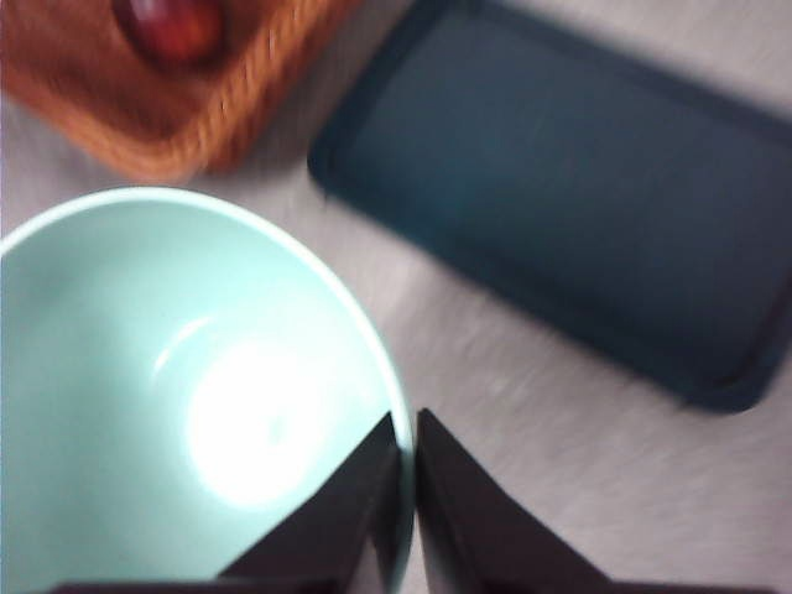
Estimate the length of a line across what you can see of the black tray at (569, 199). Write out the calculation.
True size ≈ 15.7 cm
Edge pixels: (517, 308), (654, 67)
Size in pixels = sqrt((654 - 517)^2 + (308 - 67)^2) = 277 px
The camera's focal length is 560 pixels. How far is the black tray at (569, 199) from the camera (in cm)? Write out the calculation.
Depth = focal length * true size / size in pixels = 560 * 15.7 / 277 = 31.7 cm
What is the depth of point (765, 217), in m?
0.279
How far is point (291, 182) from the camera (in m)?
0.334
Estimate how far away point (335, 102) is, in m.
0.343
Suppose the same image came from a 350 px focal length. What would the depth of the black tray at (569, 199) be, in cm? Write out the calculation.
Depth = focal length * true size / size in pixels = 350 * 15.7 / 277 = 19.8 cm
